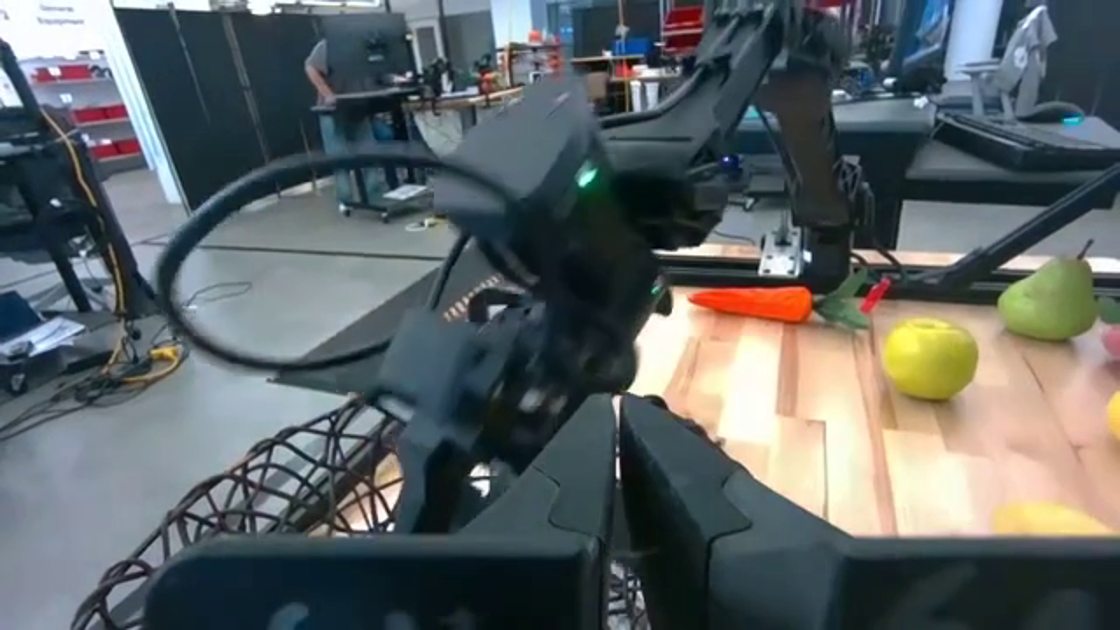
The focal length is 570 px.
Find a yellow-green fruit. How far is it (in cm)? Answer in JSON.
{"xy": [931, 352], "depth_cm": 50.6}
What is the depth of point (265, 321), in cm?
324.1
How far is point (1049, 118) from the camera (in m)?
1.32
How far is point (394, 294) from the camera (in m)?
3.44
